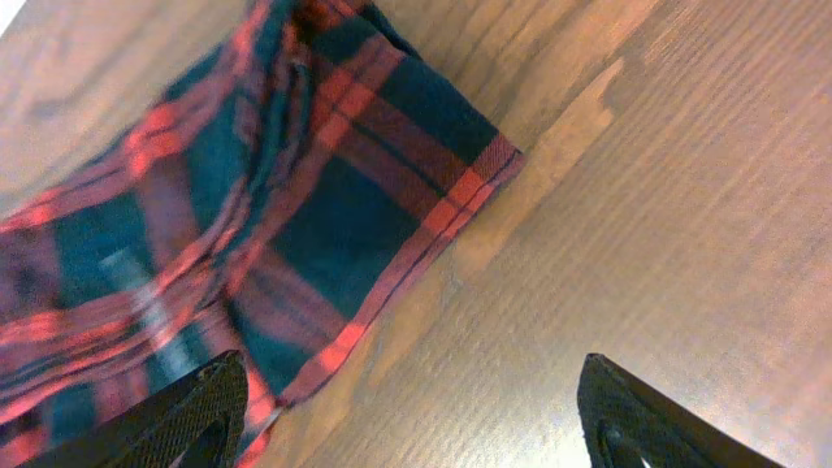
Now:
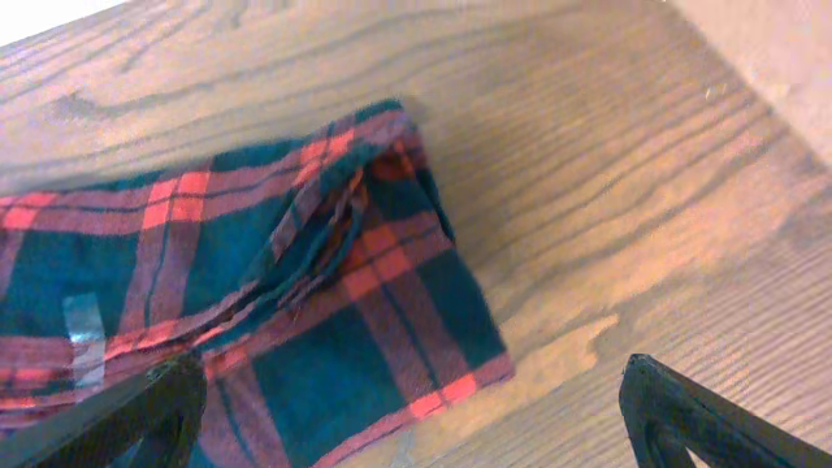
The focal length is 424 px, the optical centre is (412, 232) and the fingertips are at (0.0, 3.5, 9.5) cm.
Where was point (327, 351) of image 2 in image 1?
[327, 204]
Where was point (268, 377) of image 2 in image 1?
[289, 249]
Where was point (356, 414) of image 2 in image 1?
[376, 249]
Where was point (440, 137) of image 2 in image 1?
out of view
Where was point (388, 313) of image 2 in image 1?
[367, 146]
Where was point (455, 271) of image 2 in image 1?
[415, 73]
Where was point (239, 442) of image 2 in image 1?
[288, 313]
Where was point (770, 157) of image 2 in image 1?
out of view
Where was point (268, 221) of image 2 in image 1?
[228, 118]
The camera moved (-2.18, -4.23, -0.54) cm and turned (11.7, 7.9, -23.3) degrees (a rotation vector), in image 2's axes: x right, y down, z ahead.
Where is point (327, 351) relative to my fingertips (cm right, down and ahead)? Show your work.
In image 1: (327, 204)
Lens distortion: small
Corrected for the turn = (327, 204) rotated by (-11.7, -7.9, 23.3) degrees = (267, 245)
Parallax in y = 245 - 351 = -106 px
Pixels from centre = 245 - 232 = 13 px
Depth = (focal length * move down - pixels from centre * move ahead) / parallax = (424 * (-4.23) - 13 * (-0.54)) / (-106) = (-1793.52 - (-7.02)) / (-106) = -1786.5 / (-106) = 16.9 cm
Right of the camera = (x - centre x) * depth / focal length = (327 - 412) * 16.9 / 424 = -3.4 cm
Down from the camera = (y - centre y) * depth / focal length = (351 - 232) * 16.9 / 424 = 4.7 cm
Offset = (right, down, depth) - fingertips = (-3.4, 4.7, 16.9) - (0.0, 3.5, 9.5) = (-3.4, 1.2, 7.4) cm
Between the fingers? no
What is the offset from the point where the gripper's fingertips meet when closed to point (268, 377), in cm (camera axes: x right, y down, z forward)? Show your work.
In image 1: (289, 249)
Lens distortion: small
Corrected for the turn = (289, 249) rotated by (-11.7, -7.9, 23.3) degrees = (207, 272)
Parallax in y = 272 - 377 = -105 px
Pixels from centre = 272 - 232 = 40 px
Depth = (focal length * move down - pixels from centre * move ahead) / parallax = (424 * (-4.23) - 40 * (-0.54)) / (-105) = (-1793.52 - (-21.6)) / (-105) = -1771.92 / (-105) = 16.9 cm
Right of the camera = (x - centre x) * depth / focal length = (268 - 412) * 16.9 / 424 = -5.7 cm
Down from the camera = (y - centre y) * depth / focal length = (377 - 232) * 16.9 / 424 = 5.8 cm
Offset = (right, down, depth) - fingertips = (-5.7, 5.8, 16.9) - (0.0, 3.5, 9.5) = (-5.7, 2.3, 7.4) cm
Between the fingers? no
